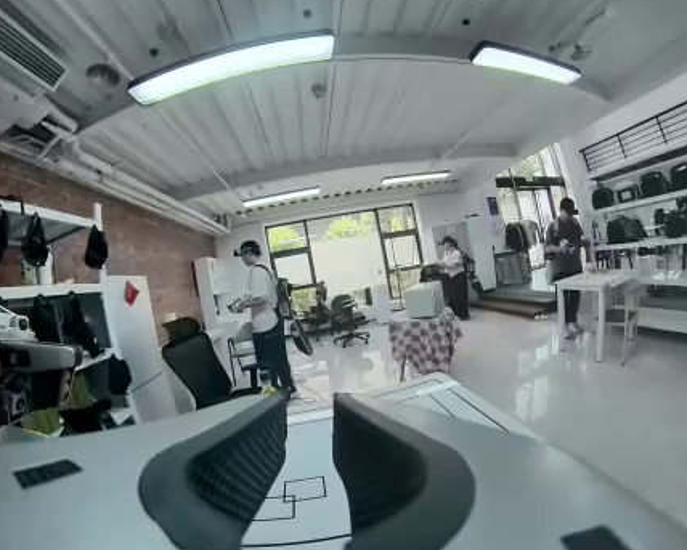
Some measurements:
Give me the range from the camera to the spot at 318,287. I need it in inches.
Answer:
182 in
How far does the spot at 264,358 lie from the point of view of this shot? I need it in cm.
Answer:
243 cm
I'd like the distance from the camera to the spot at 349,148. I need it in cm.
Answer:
326 cm
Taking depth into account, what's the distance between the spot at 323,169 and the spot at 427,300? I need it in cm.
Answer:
239 cm
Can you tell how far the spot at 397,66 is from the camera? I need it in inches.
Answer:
72 in
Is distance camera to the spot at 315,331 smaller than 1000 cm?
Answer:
yes
